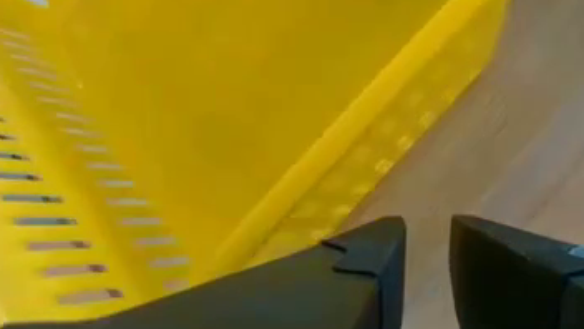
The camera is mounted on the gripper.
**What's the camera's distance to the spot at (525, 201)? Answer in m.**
It's roughly 0.25 m from the lens.

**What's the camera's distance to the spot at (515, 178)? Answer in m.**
It's roughly 0.26 m from the lens.

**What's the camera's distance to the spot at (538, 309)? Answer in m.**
It's roughly 0.06 m from the lens.

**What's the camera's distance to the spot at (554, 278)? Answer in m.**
It's roughly 0.06 m from the lens.

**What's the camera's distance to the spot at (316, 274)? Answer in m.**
It's roughly 0.06 m from the lens.

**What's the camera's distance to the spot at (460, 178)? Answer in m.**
It's roughly 0.27 m from the lens.

